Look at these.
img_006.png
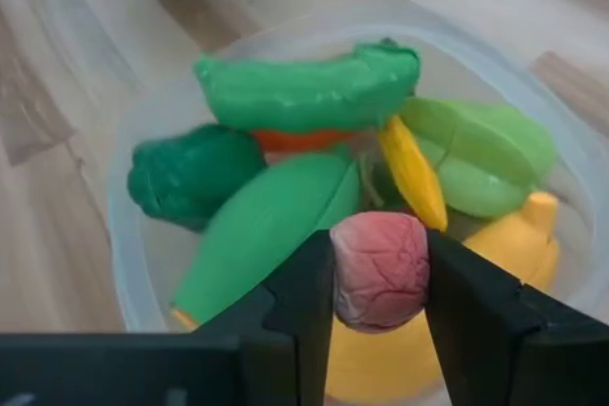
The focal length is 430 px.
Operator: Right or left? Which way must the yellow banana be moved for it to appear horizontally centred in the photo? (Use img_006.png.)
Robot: Left.
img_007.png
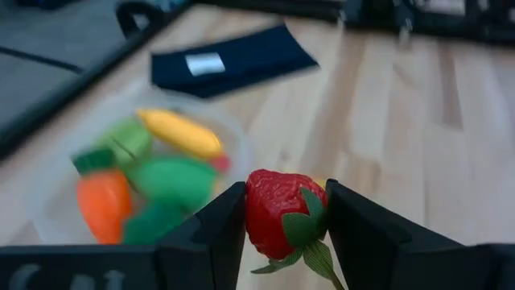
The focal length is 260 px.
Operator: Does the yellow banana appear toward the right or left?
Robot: Left.
